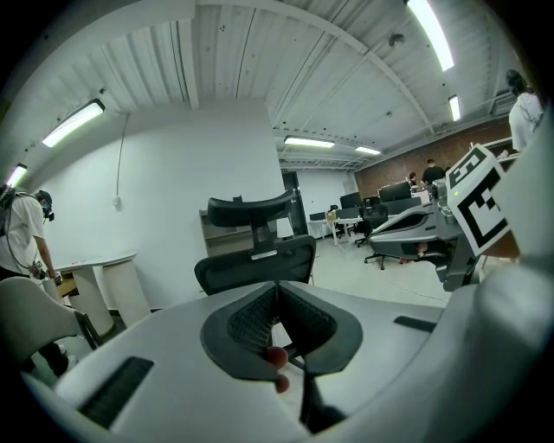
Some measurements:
- pixel [170, 285] minus pixel [312, 249] depth (centimetres): 45
- pixel [325, 227] minus pixel [296, 121] depth (centimetres): 251
- pixel [306, 232] minus pixel [287, 147] depth (centimetres): 176
- real distance pixel [287, 147] to pixel [298, 108] (centimetres): 117
- range pixel [312, 249] to pixel [170, 285] (centimetres): 140
